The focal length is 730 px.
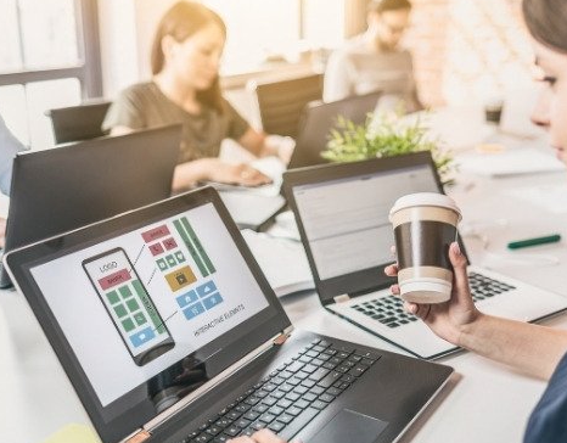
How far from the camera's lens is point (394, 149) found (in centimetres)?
176

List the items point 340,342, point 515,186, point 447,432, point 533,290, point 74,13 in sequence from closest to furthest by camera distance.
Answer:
point 447,432 < point 340,342 < point 533,290 < point 515,186 < point 74,13

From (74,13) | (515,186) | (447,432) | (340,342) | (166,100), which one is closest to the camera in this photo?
(447,432)

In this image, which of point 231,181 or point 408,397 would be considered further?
point 231,181

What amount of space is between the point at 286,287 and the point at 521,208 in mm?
870

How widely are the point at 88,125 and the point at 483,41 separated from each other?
3.32 meters

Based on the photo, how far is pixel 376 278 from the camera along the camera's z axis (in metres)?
1.36

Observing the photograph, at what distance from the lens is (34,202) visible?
1195 mm

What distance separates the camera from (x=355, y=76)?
3.97 metres

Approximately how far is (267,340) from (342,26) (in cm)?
430

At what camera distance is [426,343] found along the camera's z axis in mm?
1140

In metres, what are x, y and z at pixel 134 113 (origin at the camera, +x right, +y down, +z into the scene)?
(-0.51, -0.37, 2.49)

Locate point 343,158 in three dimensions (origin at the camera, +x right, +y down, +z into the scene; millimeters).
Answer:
(150, -156, 1808)

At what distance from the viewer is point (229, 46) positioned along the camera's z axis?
456 cm

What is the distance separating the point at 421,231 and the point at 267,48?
4.01 metres

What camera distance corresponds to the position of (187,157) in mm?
2653

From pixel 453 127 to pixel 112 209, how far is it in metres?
2.18

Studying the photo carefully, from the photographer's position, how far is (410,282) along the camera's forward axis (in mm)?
980

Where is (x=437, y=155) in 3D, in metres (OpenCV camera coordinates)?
(0.40, -0.17, 1.90)

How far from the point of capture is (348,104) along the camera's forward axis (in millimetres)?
2137

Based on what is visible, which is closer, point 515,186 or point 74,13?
point 515,186

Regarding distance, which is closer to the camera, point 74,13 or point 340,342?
point 340,342

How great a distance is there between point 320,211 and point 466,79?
4086 millimetres
